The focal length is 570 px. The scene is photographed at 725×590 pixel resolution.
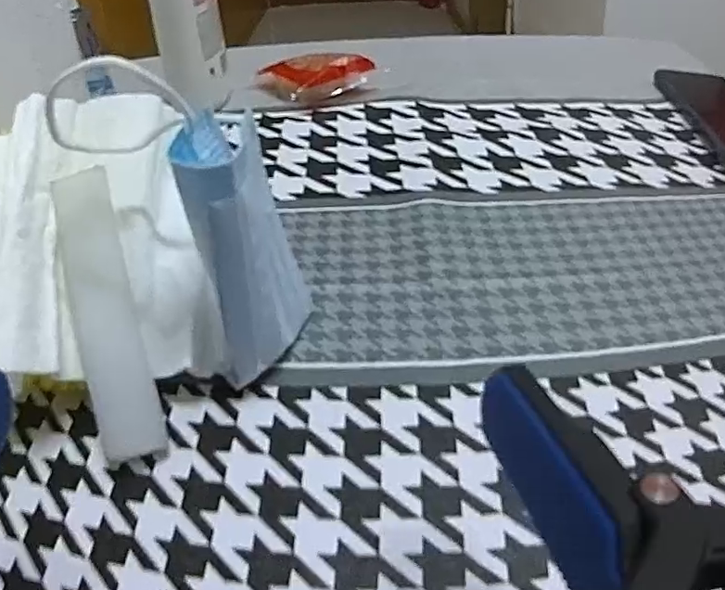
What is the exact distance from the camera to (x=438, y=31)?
2.910 m

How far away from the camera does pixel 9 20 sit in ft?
0.719

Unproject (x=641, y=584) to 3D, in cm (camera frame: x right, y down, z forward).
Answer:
(3.7, 3.8, 6.0)

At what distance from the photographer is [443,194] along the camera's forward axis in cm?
29.2

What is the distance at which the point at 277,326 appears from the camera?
0.196 meters

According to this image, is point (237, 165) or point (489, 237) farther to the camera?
point (489, 237)

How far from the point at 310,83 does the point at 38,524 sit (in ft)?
1.036

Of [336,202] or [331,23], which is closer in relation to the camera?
[336,202]

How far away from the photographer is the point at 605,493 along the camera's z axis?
0.258 ft

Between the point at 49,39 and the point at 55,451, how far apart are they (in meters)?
0.225

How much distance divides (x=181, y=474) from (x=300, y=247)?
124mm

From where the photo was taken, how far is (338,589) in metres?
0.145

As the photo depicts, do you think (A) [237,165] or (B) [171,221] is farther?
(B) [171,221]

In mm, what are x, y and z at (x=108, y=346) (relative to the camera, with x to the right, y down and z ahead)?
(-80, 18, 169)

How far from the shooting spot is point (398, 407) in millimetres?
194

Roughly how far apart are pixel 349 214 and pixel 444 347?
0.098 metres

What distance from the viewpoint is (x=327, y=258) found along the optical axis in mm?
257

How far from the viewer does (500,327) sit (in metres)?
0.220

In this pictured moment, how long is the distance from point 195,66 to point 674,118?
0.349 meters

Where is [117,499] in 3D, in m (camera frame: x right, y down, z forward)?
(-0.075, 0.069, 0.164)

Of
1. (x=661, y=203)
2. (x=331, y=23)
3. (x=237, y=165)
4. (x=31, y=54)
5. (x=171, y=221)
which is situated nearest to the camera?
(x=237, y=165)

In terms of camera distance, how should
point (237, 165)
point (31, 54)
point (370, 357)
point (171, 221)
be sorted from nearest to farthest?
point (237, 165)
point (171, 221)
point (370, 357)
point (31, 54)
